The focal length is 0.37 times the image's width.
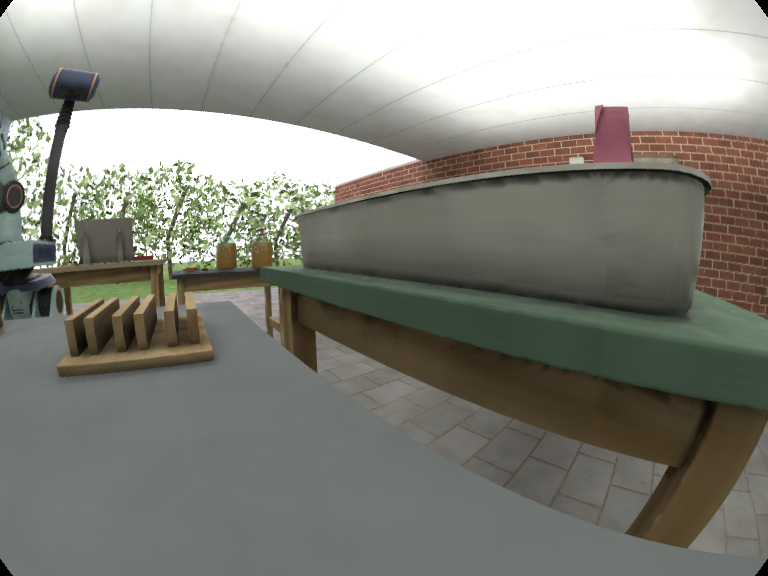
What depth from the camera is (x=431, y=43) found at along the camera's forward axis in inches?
60.54

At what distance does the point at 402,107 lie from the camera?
8.715 ft

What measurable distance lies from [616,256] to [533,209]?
65 mm

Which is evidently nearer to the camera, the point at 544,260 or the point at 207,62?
the point at 544,260

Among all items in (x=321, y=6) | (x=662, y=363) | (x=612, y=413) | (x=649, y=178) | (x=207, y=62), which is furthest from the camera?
(x=207, y=62)

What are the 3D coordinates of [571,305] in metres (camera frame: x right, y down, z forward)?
(0.122, 0.011, 0.157)

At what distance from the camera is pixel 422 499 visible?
0.277 ft

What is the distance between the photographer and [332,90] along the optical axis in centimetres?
227.9

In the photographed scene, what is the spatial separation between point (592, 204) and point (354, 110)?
3278 millimetres

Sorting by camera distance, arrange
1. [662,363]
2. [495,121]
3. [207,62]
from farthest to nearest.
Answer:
[495,121] > [207,62] > [662,363]

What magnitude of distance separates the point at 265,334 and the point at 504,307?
241mm

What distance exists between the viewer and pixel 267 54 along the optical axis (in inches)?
61.98

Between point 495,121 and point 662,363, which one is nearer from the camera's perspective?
point 662,363

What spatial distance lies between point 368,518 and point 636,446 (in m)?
0.18

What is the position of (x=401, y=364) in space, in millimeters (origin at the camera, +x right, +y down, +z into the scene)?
(18, 79, 283)

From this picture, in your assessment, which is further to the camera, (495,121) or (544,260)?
(495,121)

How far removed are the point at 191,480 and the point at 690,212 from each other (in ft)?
0.94

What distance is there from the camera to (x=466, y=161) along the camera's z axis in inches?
155.48

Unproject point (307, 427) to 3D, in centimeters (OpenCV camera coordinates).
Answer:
(-3.9, 7.2, 13.0)

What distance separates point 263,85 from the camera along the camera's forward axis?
2.03 m

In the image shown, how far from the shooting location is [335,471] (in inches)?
3.92

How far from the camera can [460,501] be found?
3.22 inches

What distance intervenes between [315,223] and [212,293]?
578.8cm
